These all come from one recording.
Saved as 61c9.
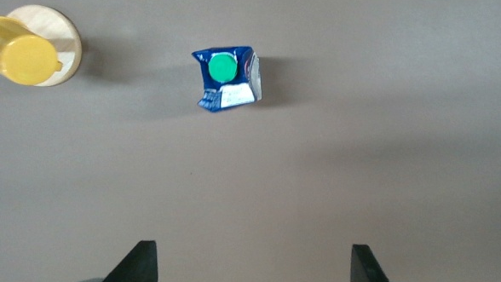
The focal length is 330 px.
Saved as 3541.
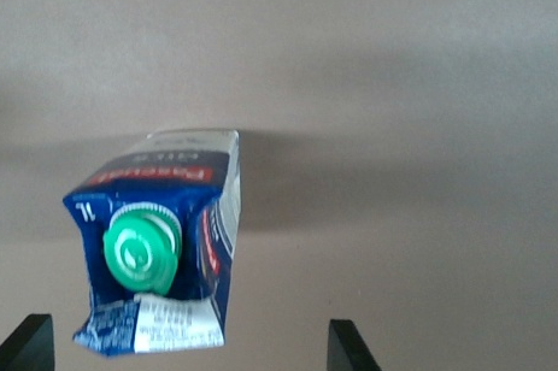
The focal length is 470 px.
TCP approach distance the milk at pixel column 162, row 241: 0.9 inches
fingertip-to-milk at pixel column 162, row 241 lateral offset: left 0.5 inches
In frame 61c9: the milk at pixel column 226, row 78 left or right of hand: left
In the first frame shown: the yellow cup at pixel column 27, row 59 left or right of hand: left
